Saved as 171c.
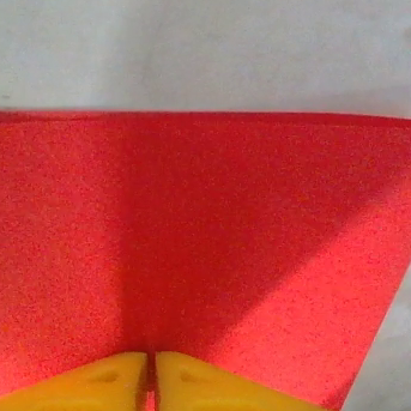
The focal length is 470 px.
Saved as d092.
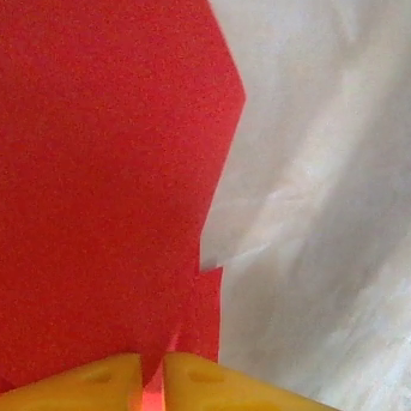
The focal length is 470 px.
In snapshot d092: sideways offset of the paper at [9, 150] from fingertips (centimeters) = 1.9 left
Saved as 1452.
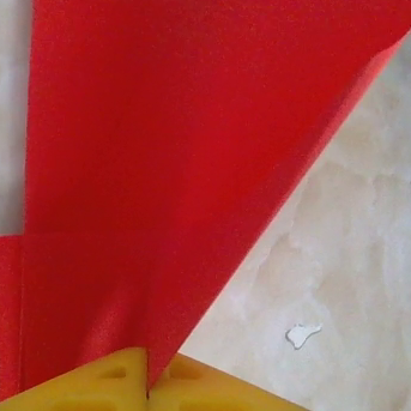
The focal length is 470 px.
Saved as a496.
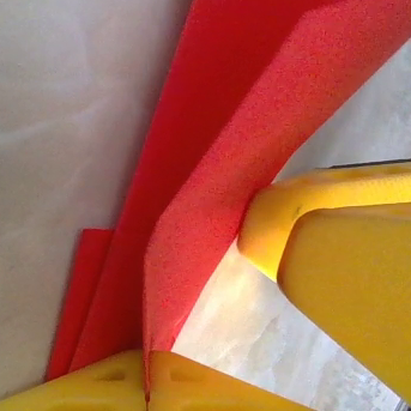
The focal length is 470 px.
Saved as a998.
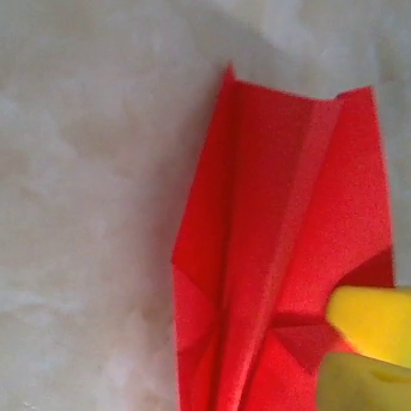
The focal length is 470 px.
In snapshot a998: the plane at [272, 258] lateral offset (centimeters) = 4.9 right
